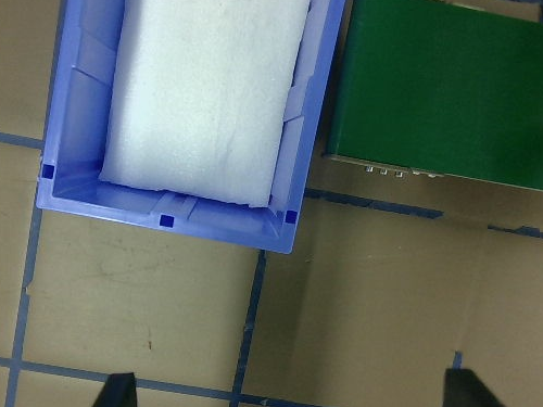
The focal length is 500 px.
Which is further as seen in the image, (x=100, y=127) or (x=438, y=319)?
(x=438, y=319)

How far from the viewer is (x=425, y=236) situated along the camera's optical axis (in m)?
0.556

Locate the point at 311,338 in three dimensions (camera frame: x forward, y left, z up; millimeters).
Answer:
(557, -43, -148)

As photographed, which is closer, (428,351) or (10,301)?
(10,301)

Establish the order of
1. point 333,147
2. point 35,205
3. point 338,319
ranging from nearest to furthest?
point 333,147 < point 35,205 < point 338,319

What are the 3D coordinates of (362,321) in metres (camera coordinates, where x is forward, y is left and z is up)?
(0.561, -0.100, -0.131)

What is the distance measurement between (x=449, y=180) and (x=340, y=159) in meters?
0.156

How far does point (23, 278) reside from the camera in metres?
0.518

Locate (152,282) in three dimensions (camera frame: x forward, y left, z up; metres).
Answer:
(0.532, 0.127, -0.085)

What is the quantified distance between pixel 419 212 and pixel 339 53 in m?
0.191

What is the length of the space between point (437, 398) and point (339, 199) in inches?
10.15

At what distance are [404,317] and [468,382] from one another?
1.462 feet

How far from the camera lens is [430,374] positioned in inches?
22.74

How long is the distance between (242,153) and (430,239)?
22.9cm

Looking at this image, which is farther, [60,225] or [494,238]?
[494,238]

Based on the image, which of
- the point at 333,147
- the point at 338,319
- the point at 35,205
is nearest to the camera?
the point at 333,147

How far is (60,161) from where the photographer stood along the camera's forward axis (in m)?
0.381

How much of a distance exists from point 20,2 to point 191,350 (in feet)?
1.304

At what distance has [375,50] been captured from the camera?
1.494ft

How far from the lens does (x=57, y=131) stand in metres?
0.373

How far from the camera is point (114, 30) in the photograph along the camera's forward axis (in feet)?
1.502

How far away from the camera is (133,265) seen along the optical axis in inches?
20.78

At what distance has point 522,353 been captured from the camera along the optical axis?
58.6cm
